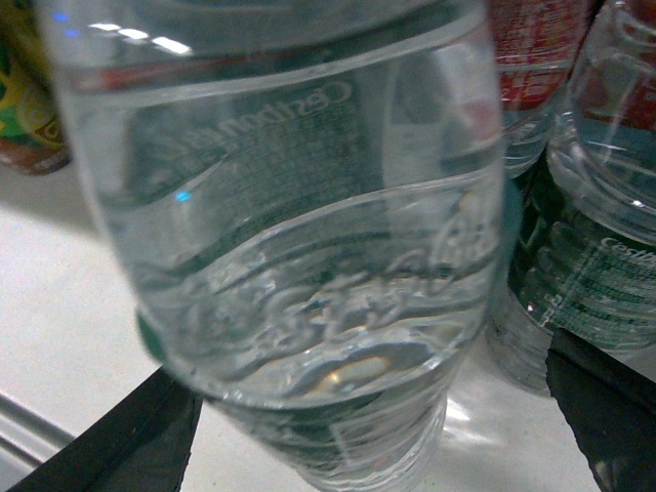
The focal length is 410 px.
### closer to camera: the spot at [587, 282] or the spot at [109, 349]?
The spot at [587, 282], it seems.

### What's the z-distance of the spot at [550, 154] from the camera (centimetres)?
Somewhere near 11.3 cm.

### How far off is the spot at [461, 390] from whoever took this picture (centimetres)?
It's about 20.1 cm away.

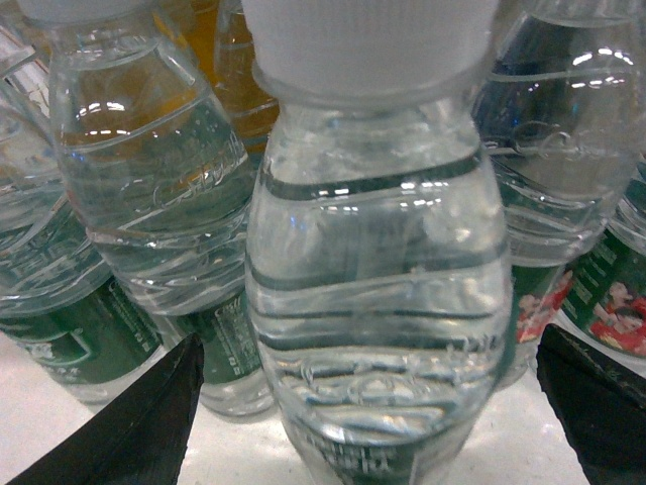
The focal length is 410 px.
### closer to camera: the spot at [125, 138] or the spot at [612, 417]?
The spot at [612, 417], it seems.

### What's the z-distance of the spot at [173, 459] from the camera (centimetres)?
Somewhere near 8.3 cm.

### How far off is the spot at [152, 389] from whoever took this picture (centimetres)?
It's about 7.8 cm away.

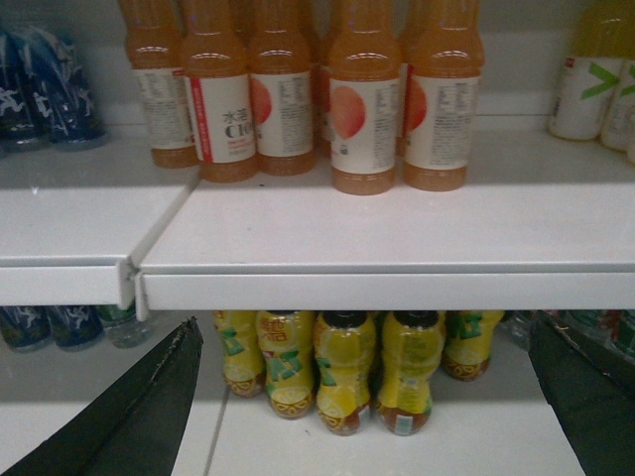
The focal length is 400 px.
### closer to camera: the spot at [357, 284] or the spot at [29, 119]?
The spot at [357, 284], it seems.

### What's the z-distance of the spot at [105, 332] from the camera (centimetres)?
Somewhere near 63.6 cm.

### How far off is the spot at [313, 15] from whoever took this picture (centimetres)?
It's about 42.4 cm away.

